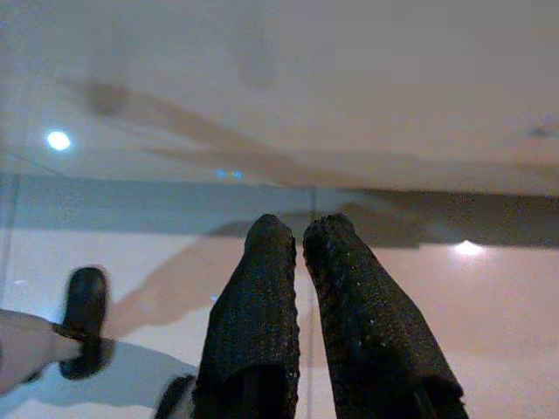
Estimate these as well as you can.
<question>Of the spot at (392, 293) and the spot at (311, 243), is the latter farther from the camera?
(1) Yes (2) No</question>
<answer>(1)</answer>
<question>How far is the spot at (36, 368) from me, looking through this camera?
(1) 10 cm (2) 21 cm (3) 44 cm (4) 5 cm</question>
<answer>(3)</answer>
<question>Determine whether the spot at (86, 346) is located at a distance greater than 30 cm from the camera.
(1) No (2) Yes</question>
<answer>(2)</answer>
<question>Tell me the distance from the viewpoint to the spot at (69, 371).
(1) 148 cm (2) 92 cm (3) 57 cm (4) 238 cm</question>
<answer>(3)</answer>
<question>Would you say the spot at (431, 358) sits under 2 cm away from the camera?
(1) Yes (2) No</question>
<answer>(2)</answer>
<question>What distance is the spot at (24, 335) from the camera at?
(1) 60 cm (2) 42 cm</question>
<answer>(2)</answer>
